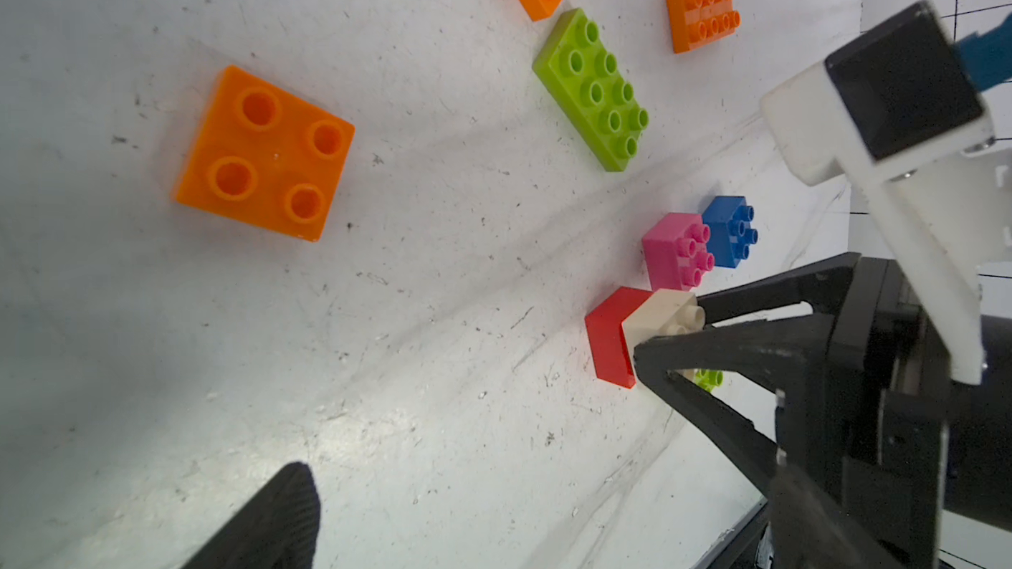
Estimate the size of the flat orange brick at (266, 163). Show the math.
Actual span ~ 3.1 cm
Opposite edges: (243, 222), (294, 96)
Span in pixels = sqrt((294 - 243)**2 + (222 - 96)**2) = 136 px
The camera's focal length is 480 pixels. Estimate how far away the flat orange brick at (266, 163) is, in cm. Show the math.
Distance from the camera = focal length * actual span / span in pixels = 480 * 3.1 / 136 = 10.9 cm
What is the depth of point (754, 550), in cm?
37.9
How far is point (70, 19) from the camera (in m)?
0.096
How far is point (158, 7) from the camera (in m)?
0.106
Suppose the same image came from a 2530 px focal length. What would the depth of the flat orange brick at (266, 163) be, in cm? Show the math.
Distance from the camera = focal length * actual span / span in pixels = 2530 * 3.1 / 136 = 57.7 cm
